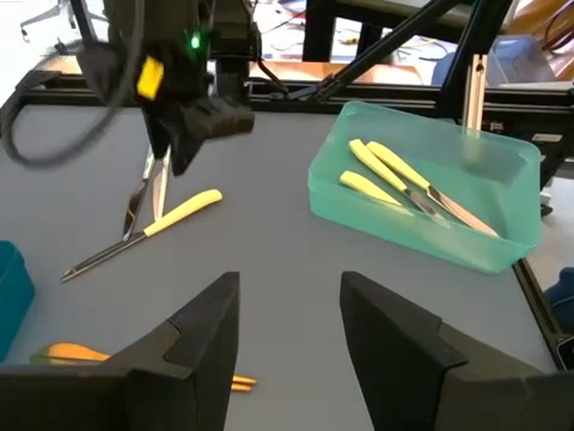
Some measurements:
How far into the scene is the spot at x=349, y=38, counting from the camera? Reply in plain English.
From the lens, the spot at x=349, y=38 is about 53.1 in away.
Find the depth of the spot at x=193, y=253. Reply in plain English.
The camera's distance to the spot at x=193, y=253 comes out to 17.9 in.
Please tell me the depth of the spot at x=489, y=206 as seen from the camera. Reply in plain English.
The distance between the lens and the spot at x=489, y=206 is 21.1 in.
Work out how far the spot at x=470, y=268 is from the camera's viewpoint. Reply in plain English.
From the lens, the spot at x=470, y=268 is about 18.5 in away.
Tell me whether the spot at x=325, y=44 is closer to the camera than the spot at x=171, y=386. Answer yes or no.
no
